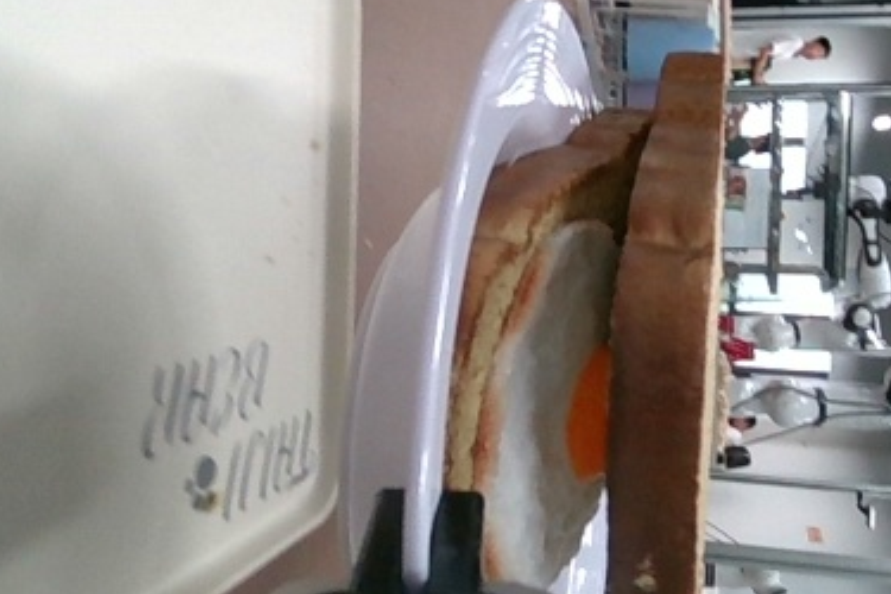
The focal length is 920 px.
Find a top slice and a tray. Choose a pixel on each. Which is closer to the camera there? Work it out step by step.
Top slice: at (673, 336), depth ≈ 19.8 cm
Tray: at (3, 241), depth ≈ 24.1 cm
Depths: 19.8 < 24.1
Closer to the camera: top slice
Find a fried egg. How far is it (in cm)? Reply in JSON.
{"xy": [564, 433], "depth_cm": 21.4}
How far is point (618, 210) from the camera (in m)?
0.230
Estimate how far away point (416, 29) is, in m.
0.561
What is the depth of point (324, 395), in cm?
43.4
